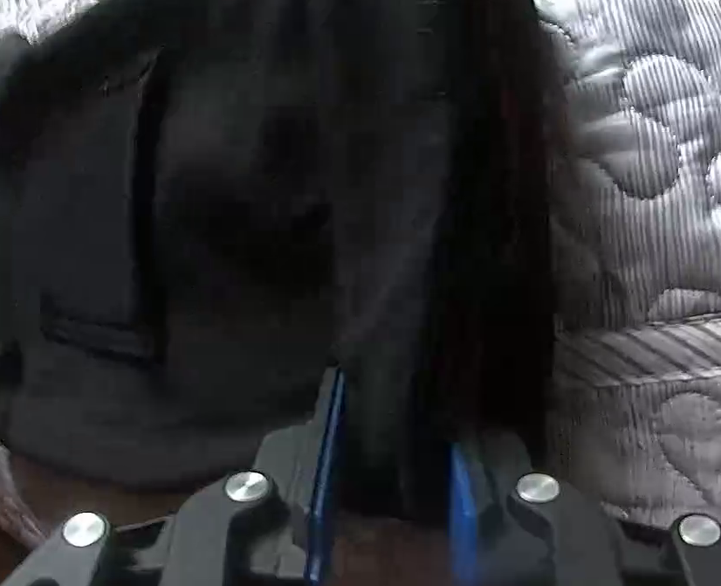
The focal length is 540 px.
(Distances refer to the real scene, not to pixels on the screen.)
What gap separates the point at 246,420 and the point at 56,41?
181 mm

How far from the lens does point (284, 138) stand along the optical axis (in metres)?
0.140

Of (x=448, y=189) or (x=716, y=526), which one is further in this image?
(x=448, y=189)

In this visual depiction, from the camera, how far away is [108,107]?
182 millimetres

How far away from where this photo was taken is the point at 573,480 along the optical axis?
13.2 cm

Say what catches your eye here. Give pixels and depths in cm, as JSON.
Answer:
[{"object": "pants", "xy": [257, 175], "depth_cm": 14.3}]

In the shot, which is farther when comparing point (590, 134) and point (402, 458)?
point (590, 134)

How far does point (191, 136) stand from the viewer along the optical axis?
0.154 metres

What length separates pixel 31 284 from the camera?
0.214m

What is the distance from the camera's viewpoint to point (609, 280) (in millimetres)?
133

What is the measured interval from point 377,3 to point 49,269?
0.176 m

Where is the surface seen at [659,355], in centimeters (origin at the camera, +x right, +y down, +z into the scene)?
(7.8, 1.7, 12.5)

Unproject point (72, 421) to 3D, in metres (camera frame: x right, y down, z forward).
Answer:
(-0.118, 0.054, 0.192)

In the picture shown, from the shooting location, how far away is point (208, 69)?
0.154 meters

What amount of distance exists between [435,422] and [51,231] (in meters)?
0.183

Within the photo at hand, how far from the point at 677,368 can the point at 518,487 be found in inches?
2.87

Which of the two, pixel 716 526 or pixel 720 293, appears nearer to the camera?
pixel 716 526

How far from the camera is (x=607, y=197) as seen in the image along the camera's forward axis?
0.133 metres
